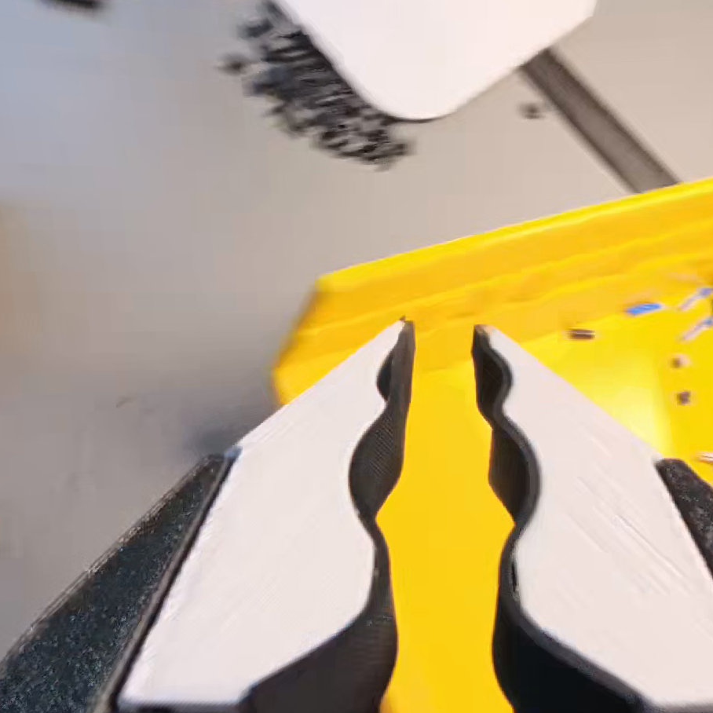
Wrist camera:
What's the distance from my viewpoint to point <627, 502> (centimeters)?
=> approximately 8.2 cm
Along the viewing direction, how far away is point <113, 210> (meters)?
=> approximately 0.295 m
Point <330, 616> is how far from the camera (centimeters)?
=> approximately 7.1 cm
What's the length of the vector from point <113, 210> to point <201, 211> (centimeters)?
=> approximately 3.5 cm
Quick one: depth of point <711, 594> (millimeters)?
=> approximately 67 mm
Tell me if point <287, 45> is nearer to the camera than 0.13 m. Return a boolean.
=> false
